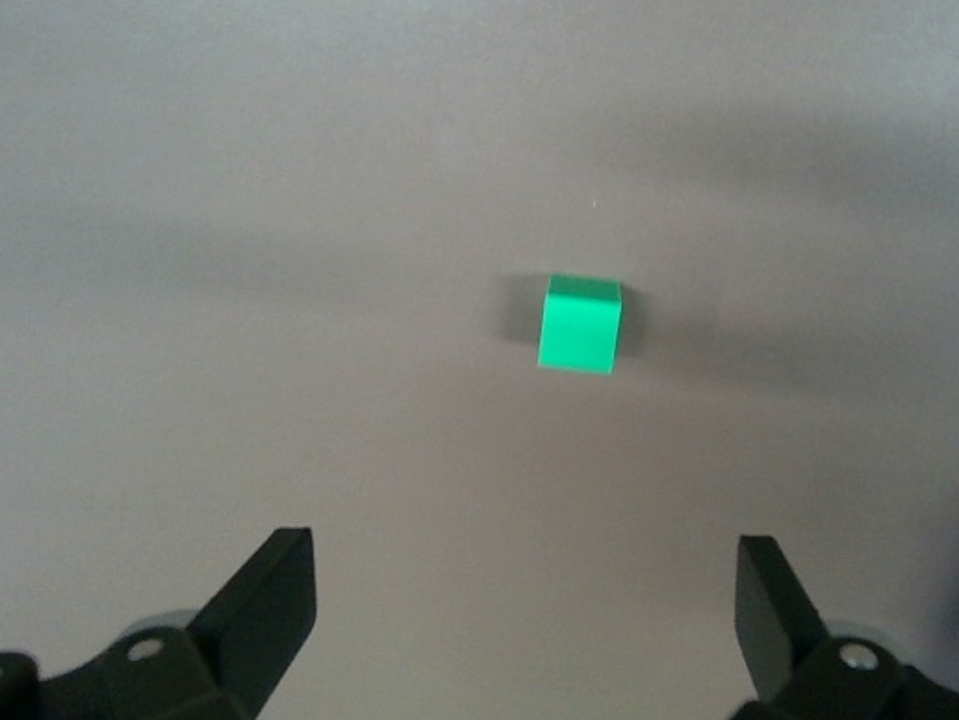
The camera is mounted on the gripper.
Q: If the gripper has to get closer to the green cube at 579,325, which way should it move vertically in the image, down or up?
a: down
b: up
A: b
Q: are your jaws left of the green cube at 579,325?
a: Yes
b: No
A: a
